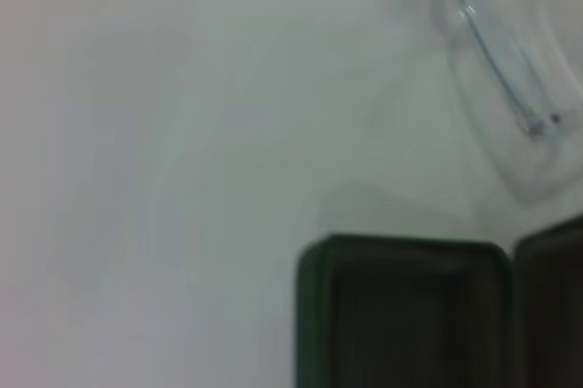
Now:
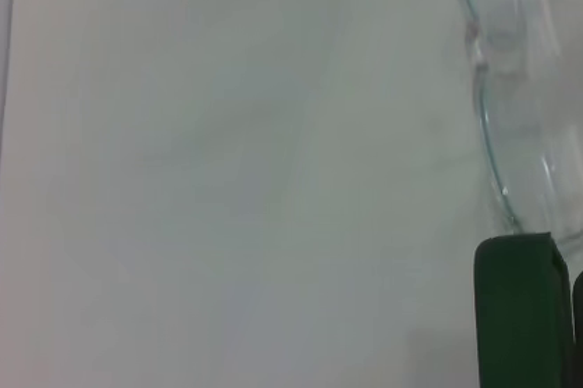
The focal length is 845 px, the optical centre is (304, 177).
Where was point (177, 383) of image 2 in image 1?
[92, 179]
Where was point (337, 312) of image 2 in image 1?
[254, 100]
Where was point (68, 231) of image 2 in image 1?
out of view
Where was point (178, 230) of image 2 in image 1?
[92, 29]
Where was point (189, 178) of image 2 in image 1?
out of view
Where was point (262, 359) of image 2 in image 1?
[178, 151]
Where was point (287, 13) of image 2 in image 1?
out of view
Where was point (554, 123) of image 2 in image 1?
out of view
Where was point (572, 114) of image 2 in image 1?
out of view
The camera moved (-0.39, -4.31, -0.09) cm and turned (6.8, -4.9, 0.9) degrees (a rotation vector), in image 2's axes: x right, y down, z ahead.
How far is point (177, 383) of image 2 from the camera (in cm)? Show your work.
Same point in image 1: (92, 179)
Lens distortion: small
With the camera's turn undone = (92, 179) rotated by (-6.8, 4.9, -0.9) degrees = (167, 282)
Parallax in y = 282 - 383 = -101 px
Pixels from centre = 282 - 177 = 105 px
Depth = (focal length * move down - pixels from centre * move ahead) / parallax = (845 * (-4.31) - 105 * (-0.09)) / (-101) = (-3641.95 - (-9.45)) / (-101) = -3632.5 / (-101) = 36.0 cm
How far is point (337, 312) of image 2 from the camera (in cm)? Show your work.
Same point in image 1: (254, 100)
Lens distortion: small
With the camera's turn undone = (254, 100) rotated by (-6.8, 4.9, -0.9) degrees = (326, 201)
Parallax in y = 201 - 312 = -111 px
Pixels from centre = 201 - 177 = 24 px
Depth = (focal length * move down - pixels from centre * move ahead) / parallax = (845 * (-4.31) - 24 * (-0.09)) / (-111) = (-3641.95 - (-2.16)) / (-111) = -3639.79 / (-111) = 32.8 cm
